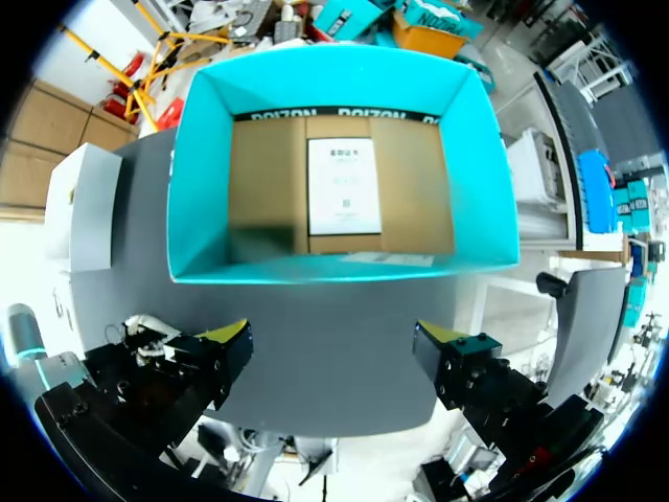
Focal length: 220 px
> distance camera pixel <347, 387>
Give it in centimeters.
35.1
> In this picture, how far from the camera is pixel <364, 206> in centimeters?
34.5
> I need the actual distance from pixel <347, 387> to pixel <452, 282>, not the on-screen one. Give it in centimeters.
26.9
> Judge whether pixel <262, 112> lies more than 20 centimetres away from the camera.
yes
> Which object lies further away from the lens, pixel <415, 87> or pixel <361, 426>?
pixel <361, 426>
